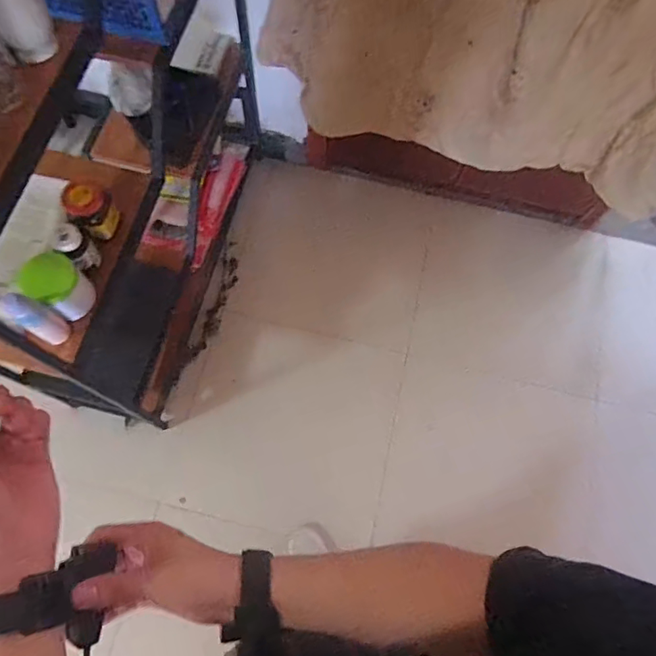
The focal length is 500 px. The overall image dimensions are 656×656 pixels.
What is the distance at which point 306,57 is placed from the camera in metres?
1.286

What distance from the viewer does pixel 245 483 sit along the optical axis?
1555mm

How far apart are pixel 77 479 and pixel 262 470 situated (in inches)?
20.62

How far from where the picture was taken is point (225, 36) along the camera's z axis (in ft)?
4.311

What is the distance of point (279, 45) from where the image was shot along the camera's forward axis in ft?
4.302

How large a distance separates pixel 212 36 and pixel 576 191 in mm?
1218

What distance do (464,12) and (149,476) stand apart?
140.6 cm

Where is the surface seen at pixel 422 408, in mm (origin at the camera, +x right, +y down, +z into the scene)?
(302, 259, 1624)

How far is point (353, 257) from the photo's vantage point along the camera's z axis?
165.3 centimetres

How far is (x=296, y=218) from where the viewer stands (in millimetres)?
1614

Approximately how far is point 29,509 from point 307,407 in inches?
50.83

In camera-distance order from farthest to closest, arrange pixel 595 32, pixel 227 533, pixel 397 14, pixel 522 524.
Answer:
1. pixel 522 524
2. pixel 227 533
3. pixel 397 14
4. pixel 595 32

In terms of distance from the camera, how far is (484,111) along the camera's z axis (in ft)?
4.200

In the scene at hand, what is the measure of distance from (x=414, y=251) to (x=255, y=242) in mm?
535

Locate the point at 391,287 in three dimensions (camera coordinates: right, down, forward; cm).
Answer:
(20.8, -13.0, 165.5)

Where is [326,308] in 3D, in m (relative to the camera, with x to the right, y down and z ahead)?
(-0.007, -0.062, 1.656)

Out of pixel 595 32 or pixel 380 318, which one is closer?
pixel 595 32

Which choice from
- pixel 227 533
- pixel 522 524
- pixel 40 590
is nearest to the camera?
pixel 40 590

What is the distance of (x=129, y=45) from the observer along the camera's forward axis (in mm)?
966

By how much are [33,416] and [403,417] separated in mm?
1358

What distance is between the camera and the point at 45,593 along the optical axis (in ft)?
1.123

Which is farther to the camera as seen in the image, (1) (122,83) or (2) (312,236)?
(2) (312,236)

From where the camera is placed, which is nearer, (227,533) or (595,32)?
(595,32)
